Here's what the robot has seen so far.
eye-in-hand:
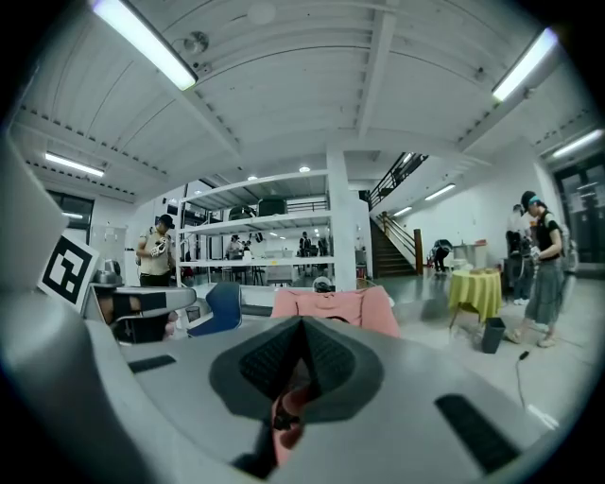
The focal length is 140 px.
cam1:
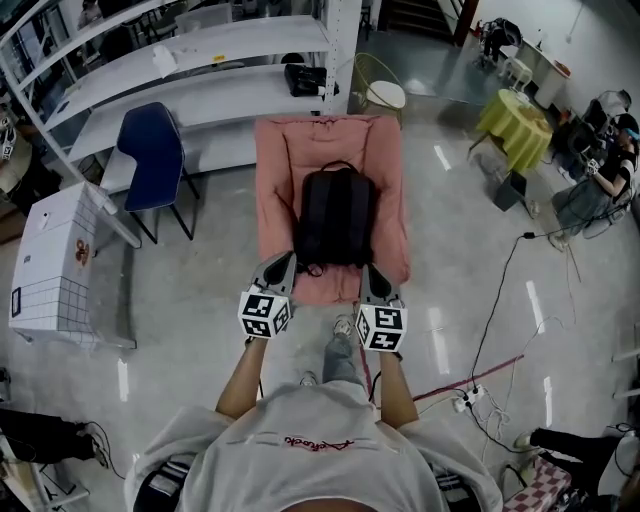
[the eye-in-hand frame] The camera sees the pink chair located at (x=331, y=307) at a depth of 2.4 ft.
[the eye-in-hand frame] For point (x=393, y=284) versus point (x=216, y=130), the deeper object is point (x=393, y=284).
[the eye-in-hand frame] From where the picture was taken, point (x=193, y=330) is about 3.2 ft away.
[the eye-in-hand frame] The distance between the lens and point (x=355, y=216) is 12.2 ft.
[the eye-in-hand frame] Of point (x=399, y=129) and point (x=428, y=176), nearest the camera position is point (x=399, y=129).
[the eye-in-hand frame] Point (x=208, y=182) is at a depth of 17.6 ft.
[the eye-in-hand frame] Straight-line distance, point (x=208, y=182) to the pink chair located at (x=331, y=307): 23.2 ft.
